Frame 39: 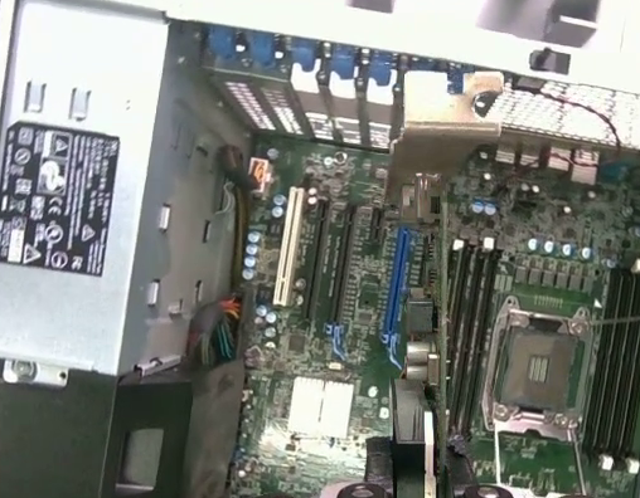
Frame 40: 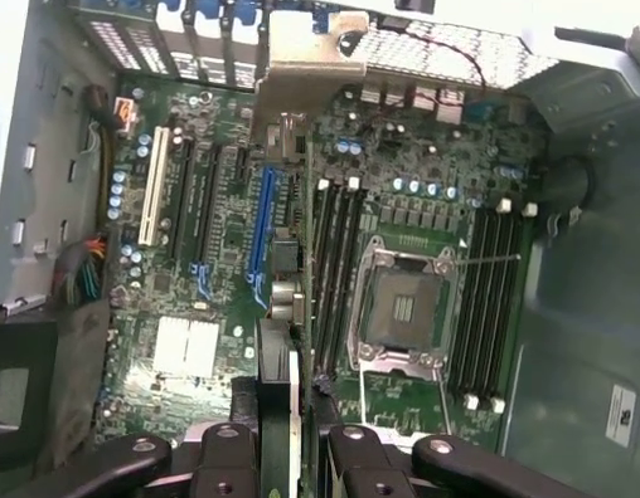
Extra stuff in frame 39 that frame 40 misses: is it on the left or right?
left
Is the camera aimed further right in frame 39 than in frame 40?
no
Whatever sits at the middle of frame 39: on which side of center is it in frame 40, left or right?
left
